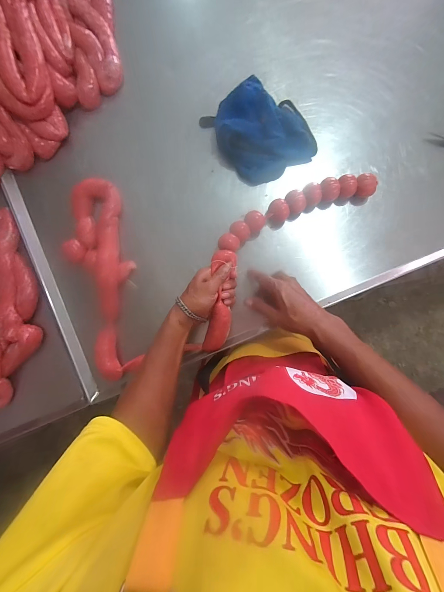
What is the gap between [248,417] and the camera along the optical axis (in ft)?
0.84

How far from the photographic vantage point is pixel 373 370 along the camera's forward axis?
1.078 ft

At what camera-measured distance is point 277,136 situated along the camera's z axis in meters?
0.45

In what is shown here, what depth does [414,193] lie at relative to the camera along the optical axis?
47.1 cm

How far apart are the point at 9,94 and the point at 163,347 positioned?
1.706 feet

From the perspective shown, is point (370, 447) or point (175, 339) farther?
point (175, 339)

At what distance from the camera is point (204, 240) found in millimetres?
494

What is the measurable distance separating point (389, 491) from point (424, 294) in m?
1.35

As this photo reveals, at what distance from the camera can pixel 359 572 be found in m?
0.14

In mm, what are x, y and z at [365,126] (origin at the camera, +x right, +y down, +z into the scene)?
(270, -319, 476)

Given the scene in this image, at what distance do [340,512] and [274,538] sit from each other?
0.05 m

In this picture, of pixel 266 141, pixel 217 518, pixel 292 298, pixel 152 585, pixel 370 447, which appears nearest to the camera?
pixel 152 585

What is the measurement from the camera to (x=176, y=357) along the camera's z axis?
39.9cm

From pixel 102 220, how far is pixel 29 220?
0.498ft

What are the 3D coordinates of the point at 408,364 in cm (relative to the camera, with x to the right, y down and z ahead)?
(88.3, 32.3, 120.4)

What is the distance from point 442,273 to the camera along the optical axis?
120.2 centimetres

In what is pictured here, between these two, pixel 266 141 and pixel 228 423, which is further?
pixel 266 141

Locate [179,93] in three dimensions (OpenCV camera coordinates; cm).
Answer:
(-8.5, -40.7, 51.0)

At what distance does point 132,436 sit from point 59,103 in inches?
23.80

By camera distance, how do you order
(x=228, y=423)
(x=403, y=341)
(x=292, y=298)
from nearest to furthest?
(x=228, y=423), (x=292, y=298), (x=403, y=341)

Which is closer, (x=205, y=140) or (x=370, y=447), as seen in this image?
(x=370, y=447)

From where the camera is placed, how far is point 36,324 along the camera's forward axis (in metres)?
0.50

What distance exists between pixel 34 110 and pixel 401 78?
0.67 meters
